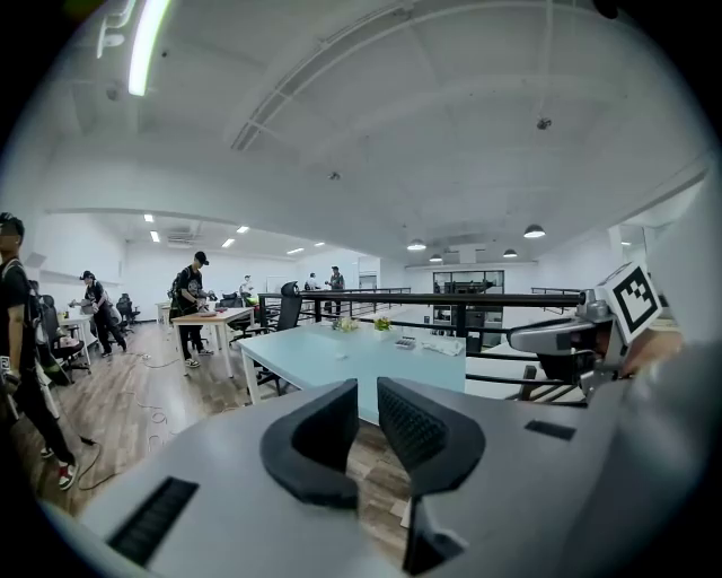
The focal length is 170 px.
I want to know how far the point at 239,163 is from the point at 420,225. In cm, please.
approximately 482 centimeters

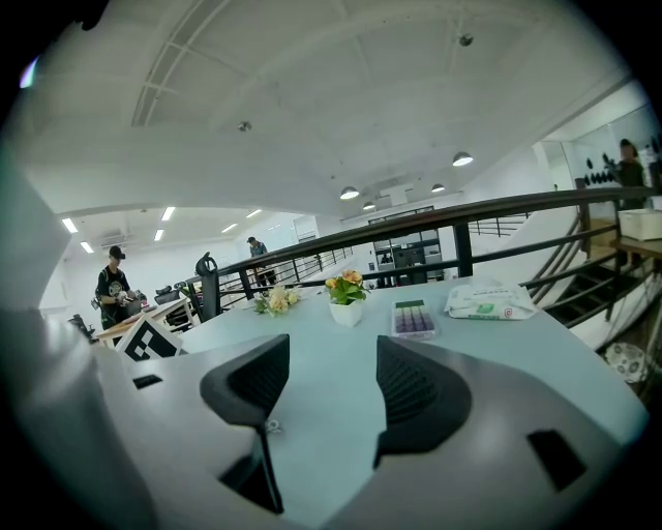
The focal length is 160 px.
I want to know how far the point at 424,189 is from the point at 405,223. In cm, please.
approximately 593 centimeters

